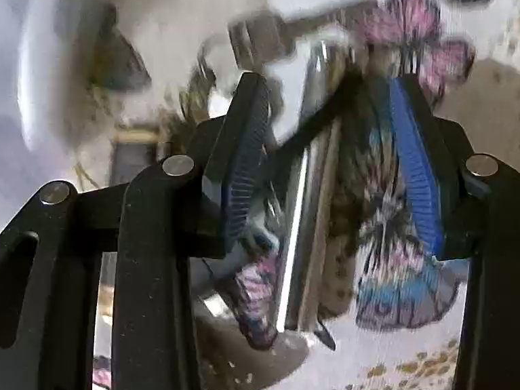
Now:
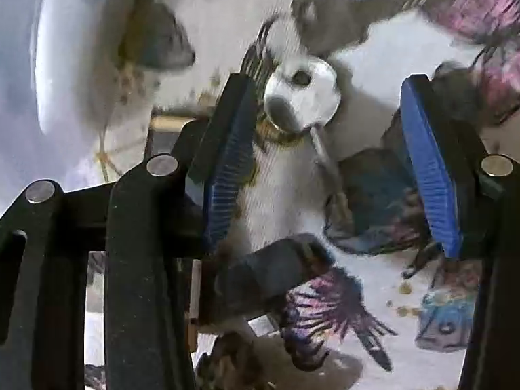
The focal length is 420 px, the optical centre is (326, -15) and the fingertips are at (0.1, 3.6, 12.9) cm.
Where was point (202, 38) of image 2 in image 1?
[155, 62]
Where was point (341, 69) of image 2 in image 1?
[272, 81]
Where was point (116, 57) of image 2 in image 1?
[86, 83]
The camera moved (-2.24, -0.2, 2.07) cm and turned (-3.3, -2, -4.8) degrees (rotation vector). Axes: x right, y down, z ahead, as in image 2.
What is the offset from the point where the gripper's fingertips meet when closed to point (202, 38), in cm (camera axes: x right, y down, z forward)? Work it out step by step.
Match in image 1: (155, 62)
Lens distortion: too large to triangulate
Depth ≈ 14.1 cm
Right of the camera = (x - centre x) · depth / focal length = (202 - 326) · 14.1 / 420 = -4.2 cm
Down from the camera = (y - centre y) · depth / focal length = (38 - (-15)) · 14.1 / 420 = 1.8 cm
From the fingertips = (right, down, depth) - fingertips = (-4.2, 1.8, 14.1) - (0.1, 3.6, 12.9) = (-4.3, -1.8, 1.2) cm
Is that point where the fingertips would close? no
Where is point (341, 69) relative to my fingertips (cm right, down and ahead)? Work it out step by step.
Match in image 1: (272, 81)
Lens distortion: small
Corrected for the turn = (272, 81) rotated by (3.3, 2, 4.8) degrees = (281, 51)
Parallax in x = 281 - 341 = -60 px
Pixels from centre = 281 - 326 = -45 px
Depth = (focal length · move right - pixels from centre · move ahead) / parallax = (420 · (-2.24) - (-45) · 2.07) / (-60) = (-940.8 - (-93.15)) / (-60) = -847.65 / (-60) = 14.1 cm
Right of the camera = (x - centre x) · depth / focal length = (341 - 326) · 14.1 / 420 = 0.5 cm
Down from the camera = (y - centre y) · depth / focal length = (69 - (-15)) · 14.1 / 420 = 2.8 cm
From the fingertips = (right, down, depth) - fingertips = (0.5, 2.8, 14.1) - (0.1, 3.6, 12.9) = (0.4, -0.8, 1.2) cm
Is that point where the fingertips would close? maybe
